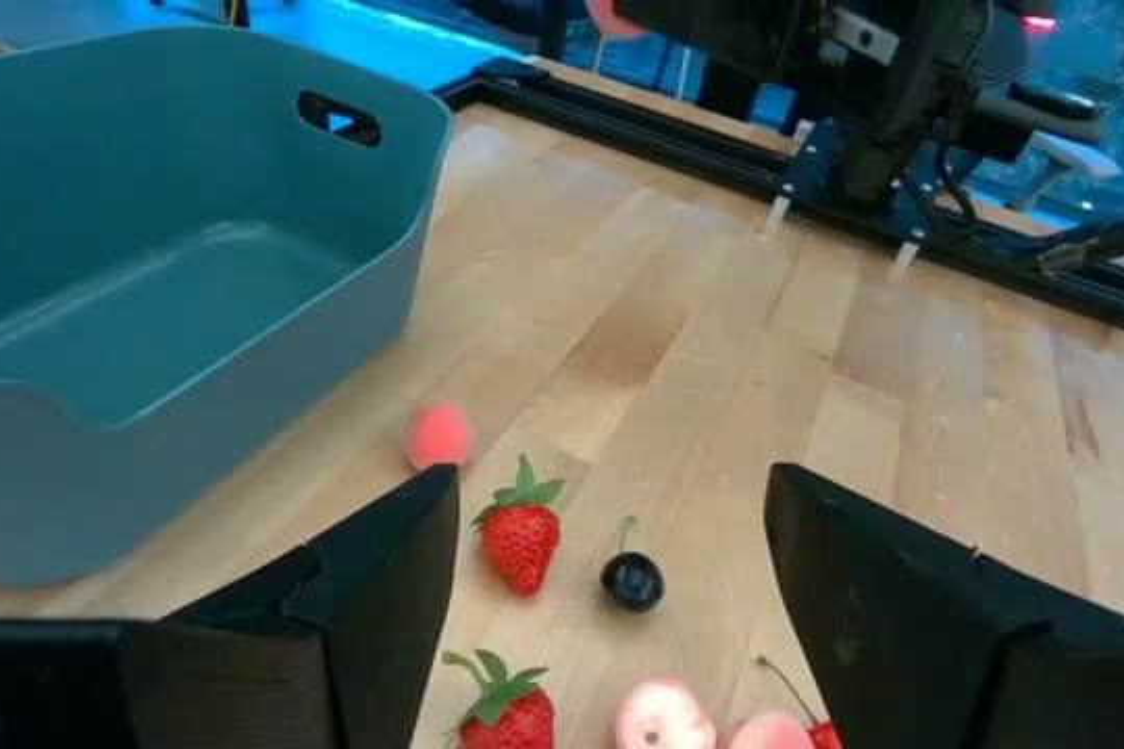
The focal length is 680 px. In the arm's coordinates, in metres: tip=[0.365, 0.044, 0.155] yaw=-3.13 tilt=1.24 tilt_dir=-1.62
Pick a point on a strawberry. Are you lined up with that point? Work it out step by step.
Strawberry: at (517, 523)
Spot straight below the gripper: below the image
Gap right in the image ≈ 0.004 m
Gap up in the image ≈ 0.100 m
Image right, in the arm's axes = (cos(yaw), sin(yaw)) = (cos(-3.13), sin(-3.13)) = (-1.000, -0.012)
Image up, in the arm's axes = (-sin(yaw), cos(yaw)) = (0.012, -1.000)
Move = gap right × image right + gap up × image up = 0.004 × (-1.000, -0.012) + 0.100 × (0.012, -1.000) = (-0.003, -0.100) m
Goal = tip + move = (0.365, 0.044) + (-0.003, -0.100) = (0.362, -0.056) m
Distance to move = √((-0.003)² + (-0.100)²) = 0.100 m
Lined up (within 0.02 m)? 0.100 ≥ 0.02, so no
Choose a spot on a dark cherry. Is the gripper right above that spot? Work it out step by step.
Dark cherry: at (631, 575)
Spot straight below the gripper: below the image
Gap right in the image ≈ 0.051 m
Gap up in the image ≈ 0.085 m
Image right, in the arm's axes = (cos(yaw), sin(yaw)) = (cos(-3.13), sin(-3.13)) = (-1.000, -0.012)
Image up, in the arm's axes = (-sin(yaw), cos(yaw)) = (0.012, -1.000)
Move = gap right × image right + gap up × image up = 0.051 × (-1.000, -0.012) + 0.085 × (0.012, -1.000) = (-0.050, -0.086) m
Goal = tip + move = (0.365, 0.044) + (-0.050, -0.086) = (0.315, -0.042) m
Distance to move = √((-0.050)² + (-0.086)²) = 0.099 m
Lined up (within 0.02 m)? 0.099 ≥ 0.02, so no
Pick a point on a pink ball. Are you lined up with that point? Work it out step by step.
Pink ball: at (438, 429)
Spot straight below the gripper: below the image
Gap right in the image ≈ -0.033 m
Gap up in the image ≈ 0.150 m
Image right, in the arm's axes = (cos(yaw), sin(yaw)) = (cos(-3.13), sin(-3.13)) = (-1.000, -0.012)
Image up, in the arm's axes = (-sin(yaw), cos(yaw)) = (0.012, -1.000)
Move = gap right × image right + gap up × image up = -0.033 × (-1.000, -0.012) + 0.150 × (0.012, -1.000) = (0.035, -0.150) m
Goal = tip + move = (0.365, 0.044) + (0.035, -0.150) = (0.400, -0.106) m
Distance to move = √(0.035² + (-0.150)²) = 0.154 m
Lined up (within 0.02 m)? 0.154 ≥ 0.02, so no
